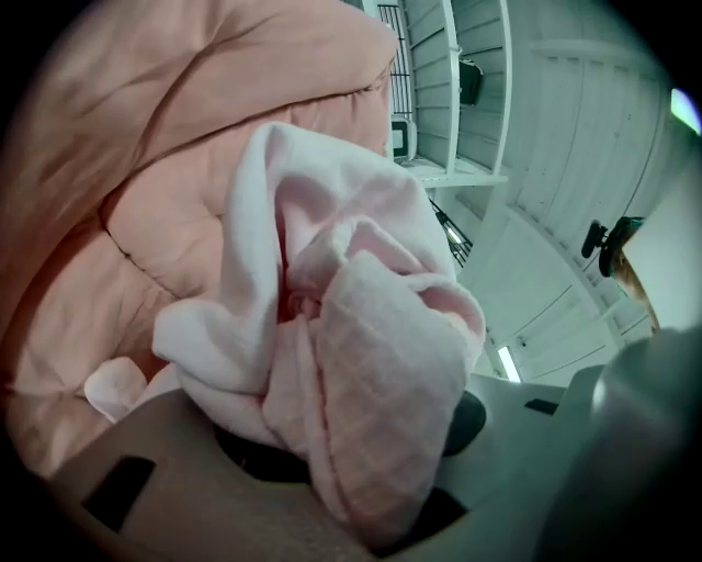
**Give the depth of the surface at column 450, row 154 relative to the camera. Give it in meters.**
0.77 meters

**From the camera's point of view, is the surface at column 497, row 299 or the surface at column 465, row 271 farther away?**
the surface at column 465, row 271

**Please tell me the depth of the surface at column 478, row 259 as seen from the camera. Give it in meters.**
2.35 meters

**Between the surface at column 361, row 137 and the surface at column 460, row 167, what's closest to the camera?**
the surface at column 361, row 137

**Looking at this photo, what's the depth of the surface at column 495, row 262, in meters?**
2.10 meters

**dist the surface at column 450, row 154 to the surface at column 465, row 271, in meters?**
2.53 meters

